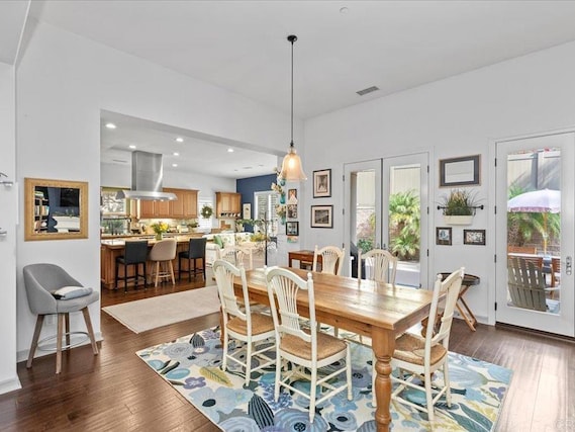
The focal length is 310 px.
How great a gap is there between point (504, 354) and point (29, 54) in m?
5.65

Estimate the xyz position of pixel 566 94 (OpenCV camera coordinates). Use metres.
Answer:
(3.18, -1.39, 3.58)

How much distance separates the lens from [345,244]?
217 inches

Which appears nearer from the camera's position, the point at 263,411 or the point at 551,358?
the point at 263,411

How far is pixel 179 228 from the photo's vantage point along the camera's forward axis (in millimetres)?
10454

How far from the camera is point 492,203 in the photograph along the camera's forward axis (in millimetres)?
4072

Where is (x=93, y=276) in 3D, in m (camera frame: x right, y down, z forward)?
(-2.20, 0.69, 3.47)

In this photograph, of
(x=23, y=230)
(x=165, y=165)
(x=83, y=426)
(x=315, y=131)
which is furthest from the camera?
(x=165, y=165)

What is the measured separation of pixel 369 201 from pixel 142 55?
12.7ft

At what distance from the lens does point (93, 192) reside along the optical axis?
11.3 feet

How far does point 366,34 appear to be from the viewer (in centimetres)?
333

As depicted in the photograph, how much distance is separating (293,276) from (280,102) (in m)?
3.95

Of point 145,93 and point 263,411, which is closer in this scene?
point 263,411

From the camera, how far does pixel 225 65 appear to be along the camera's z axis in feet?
13.1

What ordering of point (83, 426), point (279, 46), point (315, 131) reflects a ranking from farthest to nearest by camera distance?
point (315, 131) → point (279, 46) → point (83, 426)

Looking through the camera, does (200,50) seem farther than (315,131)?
No

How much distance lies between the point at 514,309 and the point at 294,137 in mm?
4355

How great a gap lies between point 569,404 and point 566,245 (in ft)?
6.51

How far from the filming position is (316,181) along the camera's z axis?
5.93 m

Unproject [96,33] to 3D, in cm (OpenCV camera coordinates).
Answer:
(-205, -195, 328)

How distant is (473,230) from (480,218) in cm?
18

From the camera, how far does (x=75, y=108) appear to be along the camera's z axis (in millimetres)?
3302

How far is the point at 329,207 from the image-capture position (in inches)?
226
